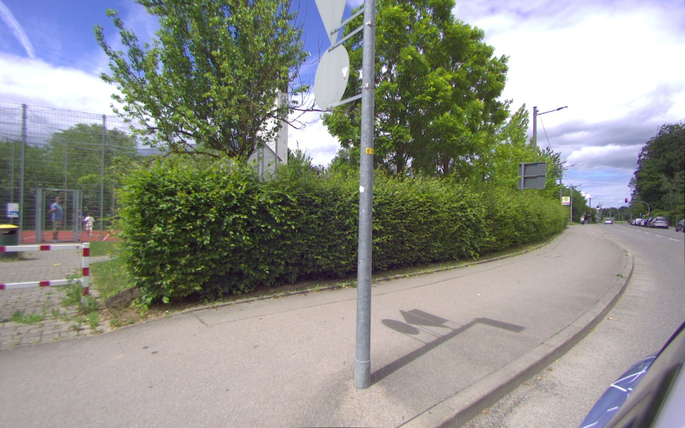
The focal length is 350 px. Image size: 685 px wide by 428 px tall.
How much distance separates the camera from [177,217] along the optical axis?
484 cm

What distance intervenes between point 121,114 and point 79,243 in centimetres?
333

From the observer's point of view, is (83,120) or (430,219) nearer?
(430,219)

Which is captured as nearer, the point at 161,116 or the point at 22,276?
the point at 161,116

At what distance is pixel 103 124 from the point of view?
14.7 metres

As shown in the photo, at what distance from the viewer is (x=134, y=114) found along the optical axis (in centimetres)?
699

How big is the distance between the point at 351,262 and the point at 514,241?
7974 millimetres

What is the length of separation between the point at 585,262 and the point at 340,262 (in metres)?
7.92

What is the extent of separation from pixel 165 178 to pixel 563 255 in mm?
11917

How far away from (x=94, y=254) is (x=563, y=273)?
9.24 metres

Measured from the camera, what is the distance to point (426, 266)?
27.3ft

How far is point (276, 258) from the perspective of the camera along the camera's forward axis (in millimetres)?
5848

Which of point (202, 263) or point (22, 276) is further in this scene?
point (22, 276)

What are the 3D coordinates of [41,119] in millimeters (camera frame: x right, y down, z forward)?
(-12460, -3659, 14911)

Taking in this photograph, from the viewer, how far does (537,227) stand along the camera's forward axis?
15967 millimetres

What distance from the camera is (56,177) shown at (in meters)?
23.5

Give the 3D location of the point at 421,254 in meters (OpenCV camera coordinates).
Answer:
(2.01, 1.04, 8.48)

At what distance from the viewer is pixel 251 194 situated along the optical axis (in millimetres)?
5360

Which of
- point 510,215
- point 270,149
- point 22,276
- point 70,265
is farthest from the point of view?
point 270,149

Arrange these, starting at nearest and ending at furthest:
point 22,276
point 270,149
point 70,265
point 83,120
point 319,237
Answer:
point 319,237
point 22,276
point 70,265
point 83,120
point 270,149

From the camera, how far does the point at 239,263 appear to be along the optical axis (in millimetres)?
5345

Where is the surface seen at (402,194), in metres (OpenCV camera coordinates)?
(1.43, -0.32, 7.86)

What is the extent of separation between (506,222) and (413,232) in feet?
18.0
